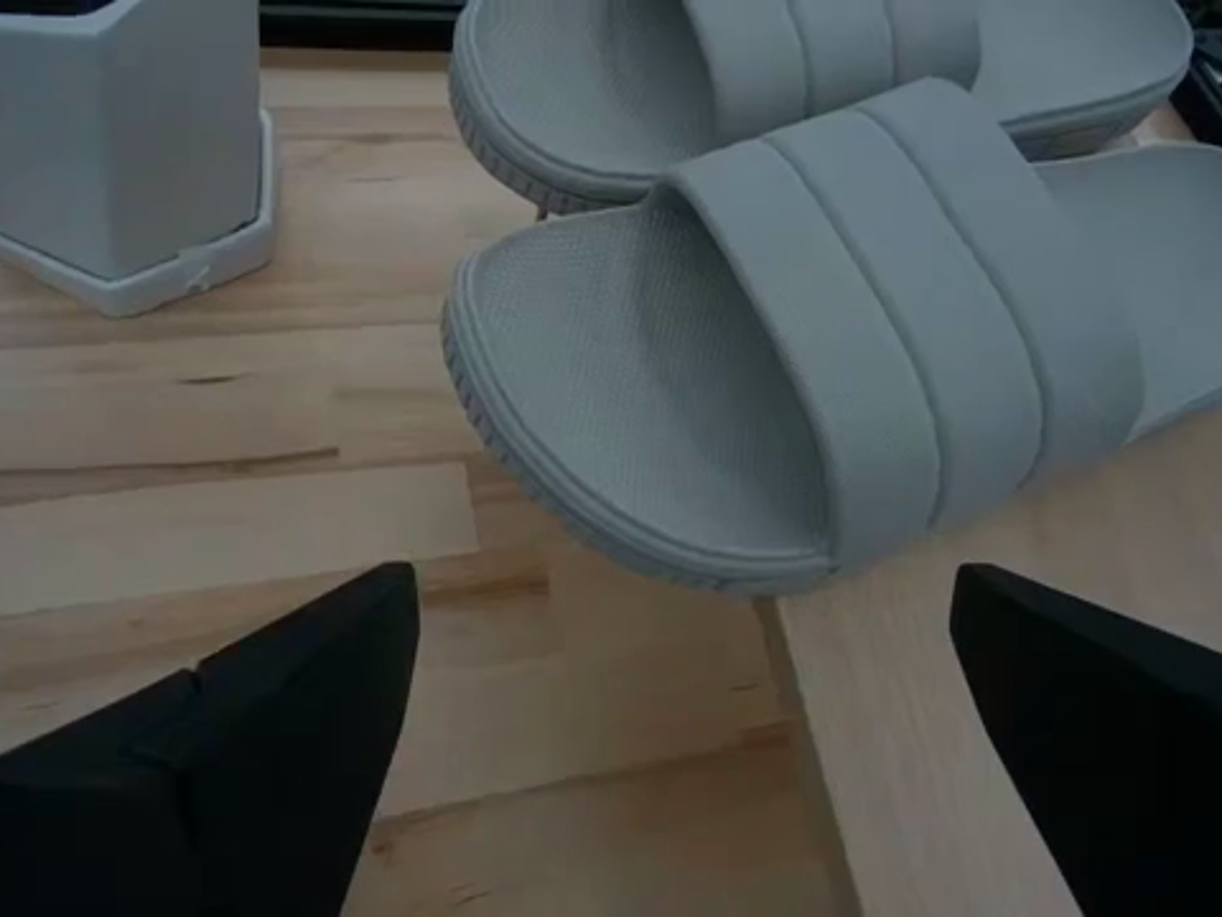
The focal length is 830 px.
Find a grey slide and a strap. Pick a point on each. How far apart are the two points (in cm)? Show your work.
Grey slide: at (785, 357), depth ≈ 16.8 cm
Strap: at (800, 54), depth ≈ 20.6 cm
Difference across the image ≈ 8.2 cm
Depth difference = 20.6 - 16.8 = 3.8 cm
Total distance = √(difference across the image² + depth difference²) = √(8.2² + 3.8²) = 9.0 cm
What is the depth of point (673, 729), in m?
0.33
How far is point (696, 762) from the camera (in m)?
0.32
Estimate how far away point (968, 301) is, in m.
0.17
